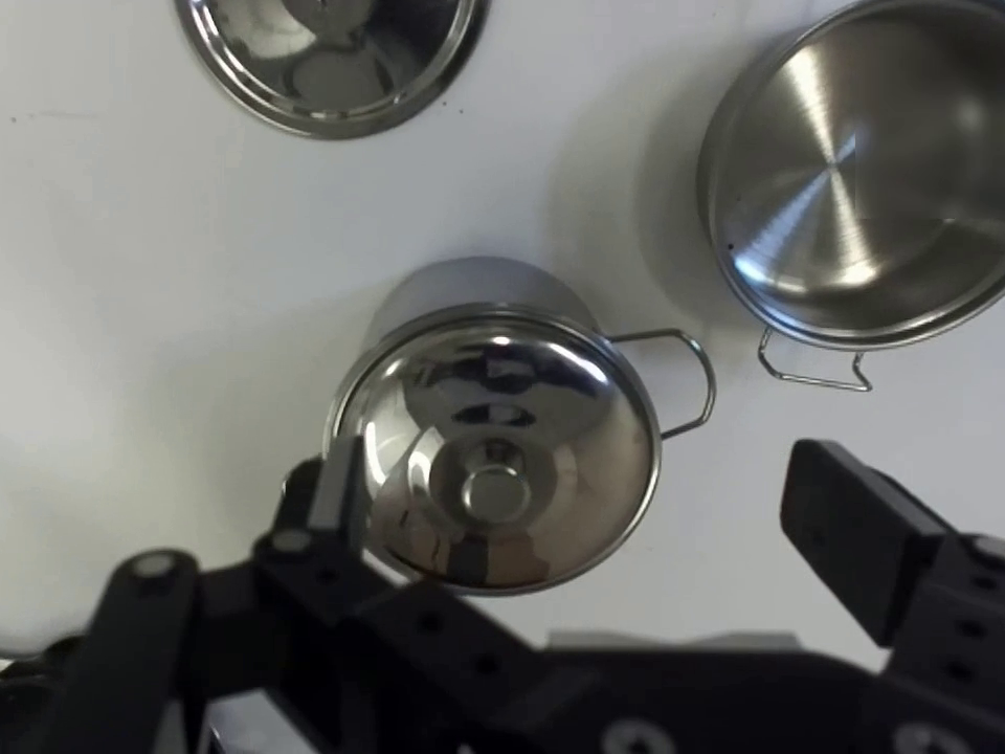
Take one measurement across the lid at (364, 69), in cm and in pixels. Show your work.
Real size ≈ 8.0 cm
Edge pixels: (209, 69), (456, 69)
Size in pixels = 456 − 209 = 247 px
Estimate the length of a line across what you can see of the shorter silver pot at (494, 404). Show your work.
Real size ≈ 9.3 cm
Edge pixels: (353, 368), (650, 498)
Size in pixels = √((650 − 353)² + (498 − 368)²) = 324 px
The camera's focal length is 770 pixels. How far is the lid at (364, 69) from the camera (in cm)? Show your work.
Depth = focal length × real size / size in pixels = 770 × 8.0 / 247 = 24.9 cm
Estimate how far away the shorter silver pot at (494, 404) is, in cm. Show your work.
Depth = focal length × real size / size in pixels = 770 × 9.3 / 324 = 22.1 cm
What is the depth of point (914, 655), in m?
0.087
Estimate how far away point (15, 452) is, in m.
0.309
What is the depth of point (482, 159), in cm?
26.0
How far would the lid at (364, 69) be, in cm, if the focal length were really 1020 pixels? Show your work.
Depth = focal length × real size / size in pixels = 1020 × 8.0 / 247 = 33.0 cm
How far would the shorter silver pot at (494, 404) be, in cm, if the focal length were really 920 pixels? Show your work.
Depth = focal length × real size / size in pixels = 920 × 9.3 / 324 = 26.4 cm
